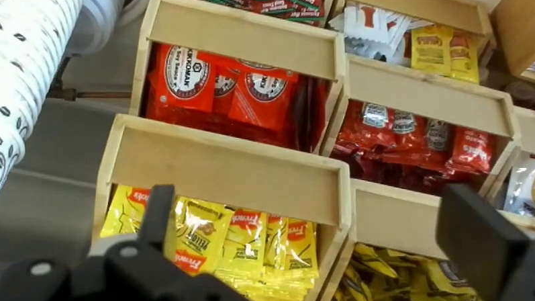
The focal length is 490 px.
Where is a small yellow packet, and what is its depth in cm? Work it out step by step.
Position in the image: (429, 37)
Opposite edges: (411, 49), (450, 51)
Size in pixels = sqrt((450 - 411)^2 + (51 - 49)^2) = 39 px
True size: about 3.9 cm
Distance = focal length * true size / size in pixels = 490 * 3.9 / 39 = 49.0 cm
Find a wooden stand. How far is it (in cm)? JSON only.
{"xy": [221, 168], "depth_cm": 33.0}
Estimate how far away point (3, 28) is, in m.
0.327
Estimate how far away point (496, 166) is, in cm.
44.3
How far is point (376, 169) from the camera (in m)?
0.462
